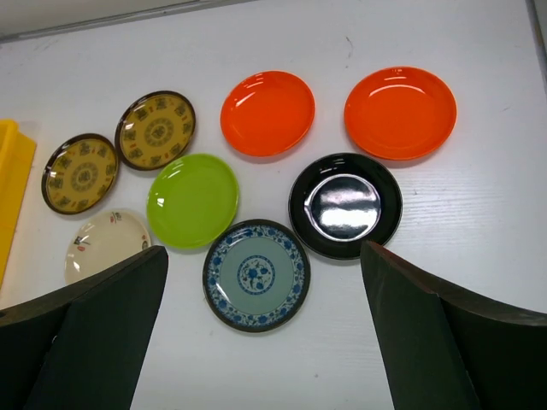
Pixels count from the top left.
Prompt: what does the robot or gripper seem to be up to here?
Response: it looks like it's getting ready to pick up or sort plates on a table.

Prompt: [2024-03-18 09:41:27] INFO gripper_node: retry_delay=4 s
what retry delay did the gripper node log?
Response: 4 s

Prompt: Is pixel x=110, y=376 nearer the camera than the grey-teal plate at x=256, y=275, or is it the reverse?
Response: Pixel x=110, y=376, it seems.

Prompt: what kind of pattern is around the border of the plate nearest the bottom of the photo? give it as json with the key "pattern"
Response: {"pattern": "blue floral"}

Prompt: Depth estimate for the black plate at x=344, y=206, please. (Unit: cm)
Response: It's 46.8 cm away.

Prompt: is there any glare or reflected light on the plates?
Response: yes, shiny reflections on some

